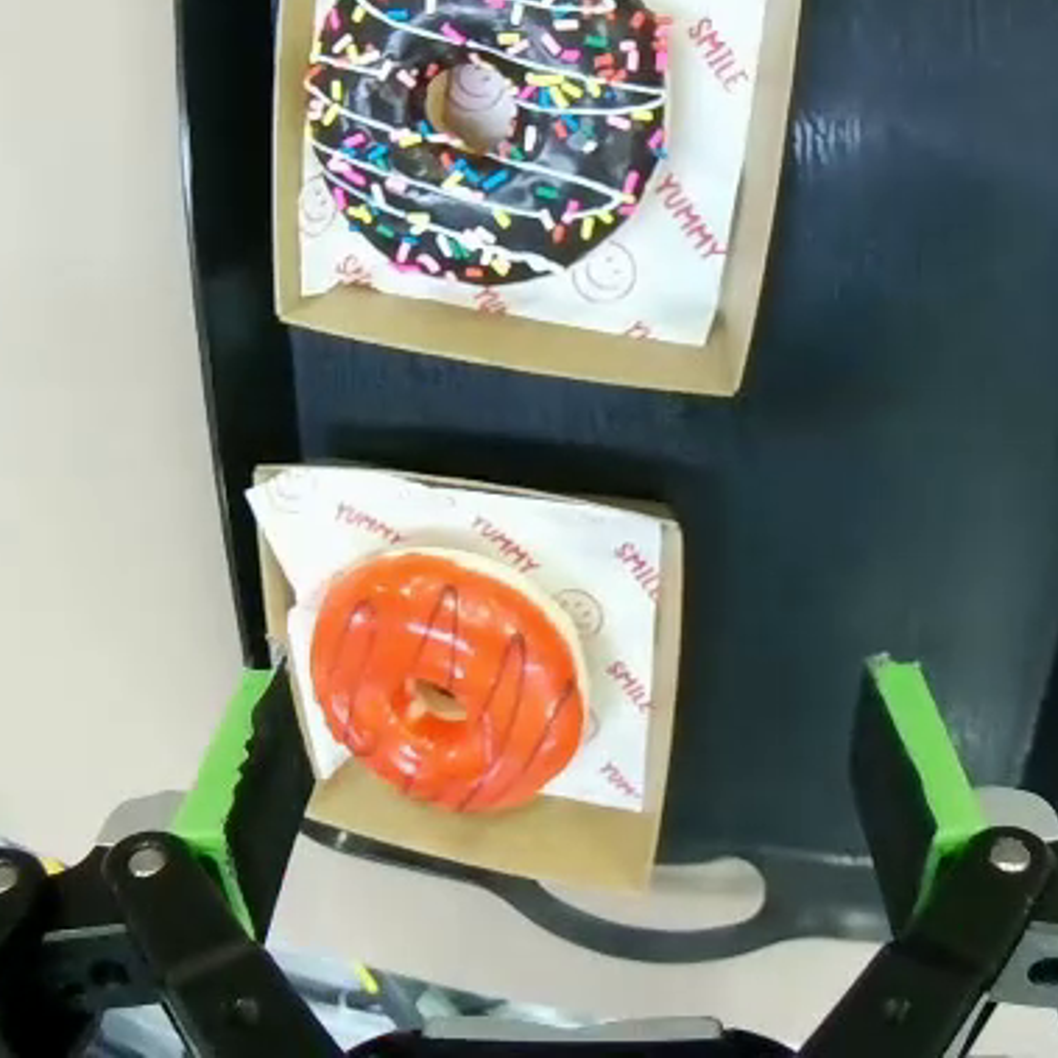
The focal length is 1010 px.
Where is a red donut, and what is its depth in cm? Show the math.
Position in the image: (448, 668)
Endpoints: (311, 645), (585, 713)
Span in the image = √((585 - 311)² + (713 - 645)²) = 282 px
Physical span ≈ 8.8 cm
Distance = focal length · physical span / span in the image = 1010 · 8.8 / 282 = 31.5 cm
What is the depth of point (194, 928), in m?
0.08
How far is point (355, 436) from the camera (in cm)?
31.9
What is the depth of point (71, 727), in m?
0.42
